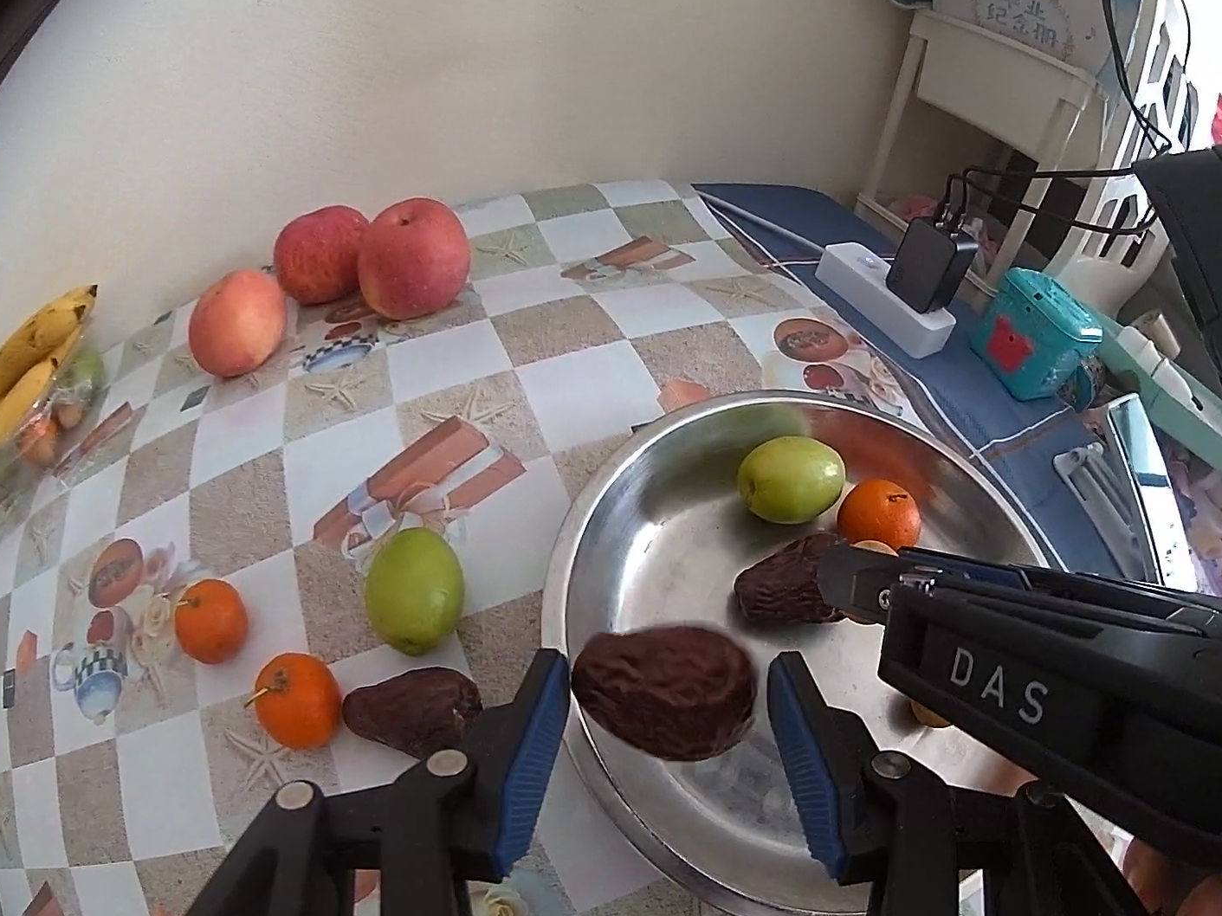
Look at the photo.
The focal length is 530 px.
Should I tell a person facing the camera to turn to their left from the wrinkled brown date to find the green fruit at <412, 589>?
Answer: No
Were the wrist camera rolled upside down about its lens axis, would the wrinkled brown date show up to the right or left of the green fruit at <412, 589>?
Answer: Left
